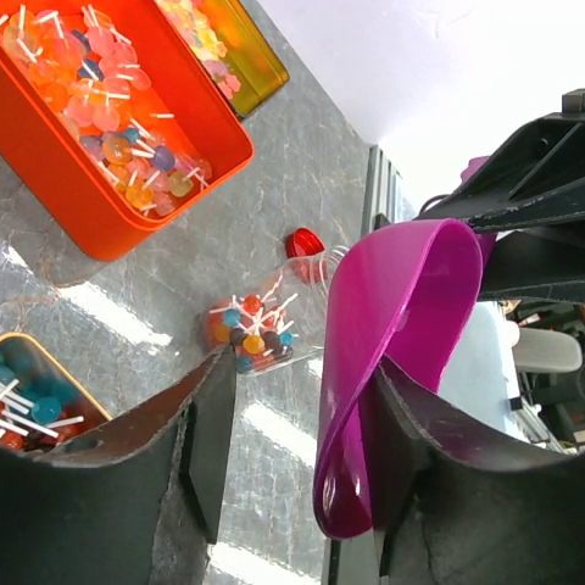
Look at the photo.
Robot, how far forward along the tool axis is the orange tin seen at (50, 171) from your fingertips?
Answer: 171 millimeters
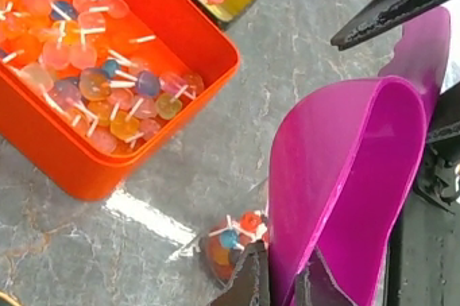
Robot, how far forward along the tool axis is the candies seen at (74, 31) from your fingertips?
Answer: 288 millimeters
